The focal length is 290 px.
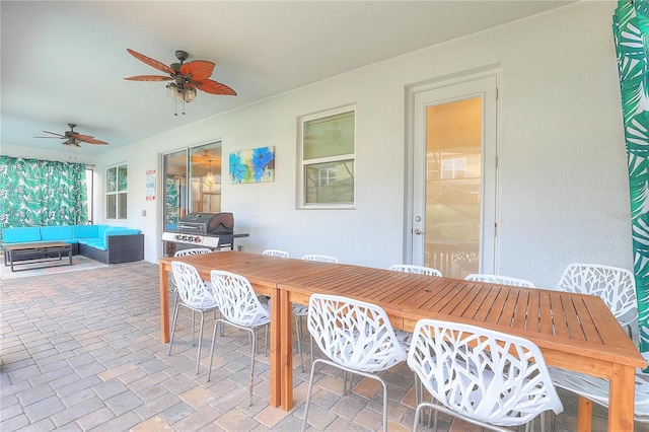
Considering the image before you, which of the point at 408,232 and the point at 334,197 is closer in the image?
the point at 408,232

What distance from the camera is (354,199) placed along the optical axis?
10.8ft

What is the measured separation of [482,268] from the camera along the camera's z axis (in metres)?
2.63

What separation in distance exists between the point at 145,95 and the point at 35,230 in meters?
5.16

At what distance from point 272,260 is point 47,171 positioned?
812 centimetres

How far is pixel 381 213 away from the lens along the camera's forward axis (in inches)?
120

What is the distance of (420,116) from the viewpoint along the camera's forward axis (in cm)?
293

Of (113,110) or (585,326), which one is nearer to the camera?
(585,326)

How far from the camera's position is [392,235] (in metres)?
2.99

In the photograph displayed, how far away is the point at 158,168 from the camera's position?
594cm

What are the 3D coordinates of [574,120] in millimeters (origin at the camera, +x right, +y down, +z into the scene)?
(1890, -725, 2178)

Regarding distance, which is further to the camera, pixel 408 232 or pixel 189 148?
pixel 189 148

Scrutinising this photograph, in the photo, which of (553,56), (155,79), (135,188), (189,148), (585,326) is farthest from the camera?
(135,188)

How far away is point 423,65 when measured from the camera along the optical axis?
2785 millimetres

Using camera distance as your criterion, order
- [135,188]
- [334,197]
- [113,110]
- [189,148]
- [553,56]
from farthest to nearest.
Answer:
[135,188] → [189,148] → [113,110] → [334,197] → [553,56]

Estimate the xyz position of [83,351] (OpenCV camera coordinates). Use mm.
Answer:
(-1966, 1105, 2352)

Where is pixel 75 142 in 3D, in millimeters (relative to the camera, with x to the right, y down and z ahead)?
(-4348, -1284, 5031)

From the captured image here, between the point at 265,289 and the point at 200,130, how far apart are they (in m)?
4.18

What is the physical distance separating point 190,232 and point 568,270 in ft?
13.1

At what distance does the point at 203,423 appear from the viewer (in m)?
1.55

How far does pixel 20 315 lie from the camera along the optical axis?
3.11 metres

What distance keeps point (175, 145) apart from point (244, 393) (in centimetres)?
501

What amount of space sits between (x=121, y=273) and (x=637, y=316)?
6526 millimetres
